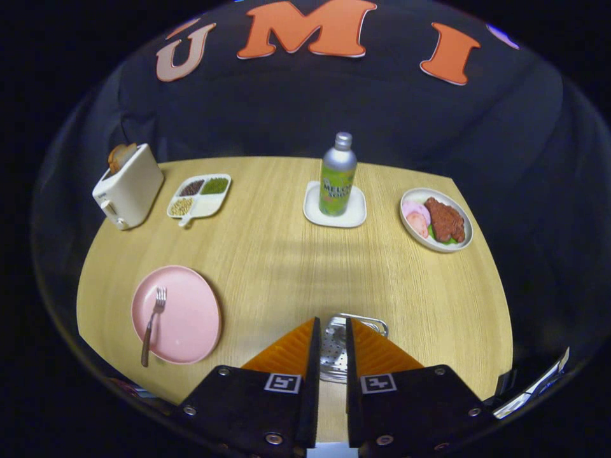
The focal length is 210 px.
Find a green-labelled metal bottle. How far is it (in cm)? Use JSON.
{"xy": [340, 163], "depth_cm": 31.4}
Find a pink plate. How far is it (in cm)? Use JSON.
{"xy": [184, 338], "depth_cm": 23.6}
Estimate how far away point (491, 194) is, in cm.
57.7
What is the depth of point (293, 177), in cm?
51.7
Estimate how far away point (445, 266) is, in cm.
38.1
